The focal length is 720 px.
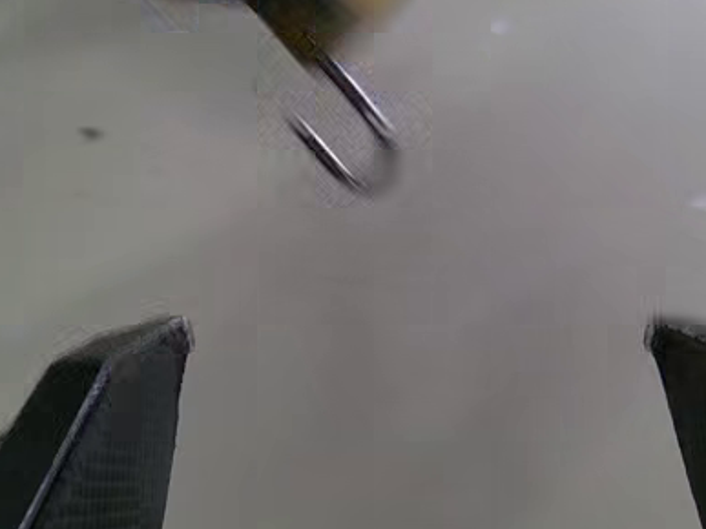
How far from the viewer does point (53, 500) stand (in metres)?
0.06

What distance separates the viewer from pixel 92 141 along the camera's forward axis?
8.36 inches

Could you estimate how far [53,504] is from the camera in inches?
2.42

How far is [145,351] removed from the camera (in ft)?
0.28

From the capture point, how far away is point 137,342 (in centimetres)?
8.5

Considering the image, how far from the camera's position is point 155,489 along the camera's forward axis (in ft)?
0.28

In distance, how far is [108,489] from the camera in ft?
0.23
